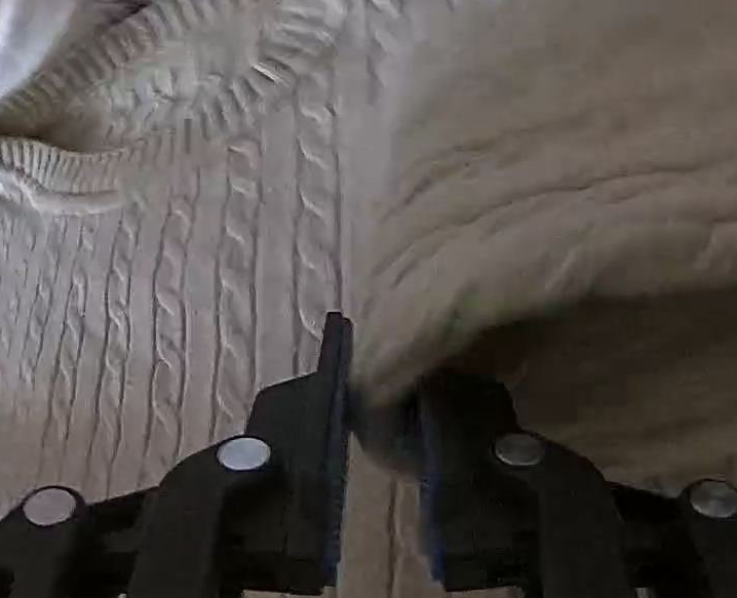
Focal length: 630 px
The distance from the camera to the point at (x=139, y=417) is 189 millimeters.
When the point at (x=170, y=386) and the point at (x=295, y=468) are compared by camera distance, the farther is the point at (x=170, y=386).
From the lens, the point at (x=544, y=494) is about 68 millimeters away.
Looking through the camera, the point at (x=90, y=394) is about 207 millimeters away.
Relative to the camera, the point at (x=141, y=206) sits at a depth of 233 millimeters.
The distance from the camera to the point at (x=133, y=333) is 206 millimeters.
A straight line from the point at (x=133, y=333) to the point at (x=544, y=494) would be 170 millimeters long.
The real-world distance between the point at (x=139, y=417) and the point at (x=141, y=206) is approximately 87 millimeters.
